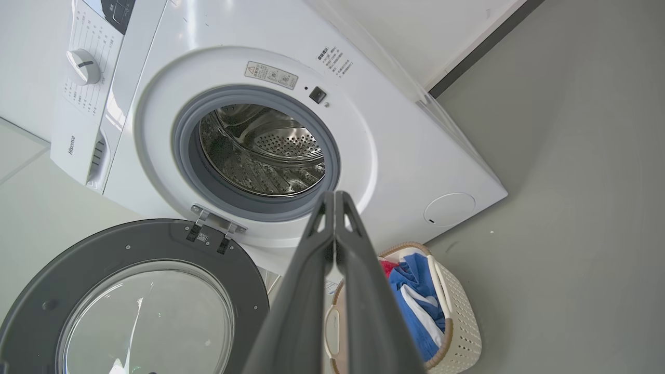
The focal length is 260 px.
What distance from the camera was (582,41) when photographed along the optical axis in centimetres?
61.7

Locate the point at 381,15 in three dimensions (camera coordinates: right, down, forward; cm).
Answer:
(16.8, -55.9, 84.2)

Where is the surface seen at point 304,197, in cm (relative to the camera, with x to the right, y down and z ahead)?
(-6.5, 3.3, 63.3)

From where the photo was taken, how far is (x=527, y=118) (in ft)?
2.123

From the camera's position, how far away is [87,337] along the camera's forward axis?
42.9 centimetres

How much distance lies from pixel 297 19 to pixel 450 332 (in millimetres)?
511

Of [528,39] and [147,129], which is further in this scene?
[528,39]

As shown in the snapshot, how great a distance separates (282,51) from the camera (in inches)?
14.61

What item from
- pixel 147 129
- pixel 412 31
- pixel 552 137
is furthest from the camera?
pixel 412 31

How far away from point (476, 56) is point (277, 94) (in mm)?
828

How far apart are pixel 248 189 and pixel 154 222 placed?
0.223 meters

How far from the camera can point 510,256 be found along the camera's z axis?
0.519 m

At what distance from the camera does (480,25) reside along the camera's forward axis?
0.842 m

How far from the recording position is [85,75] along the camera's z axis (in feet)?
1.323

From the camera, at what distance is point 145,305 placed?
49.0cm

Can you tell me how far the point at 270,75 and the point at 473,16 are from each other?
79.9 centimetres

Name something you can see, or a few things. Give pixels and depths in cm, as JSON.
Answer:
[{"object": "door", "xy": [129, 301], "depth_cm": 47.8}]

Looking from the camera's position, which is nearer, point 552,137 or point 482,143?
point 552,137
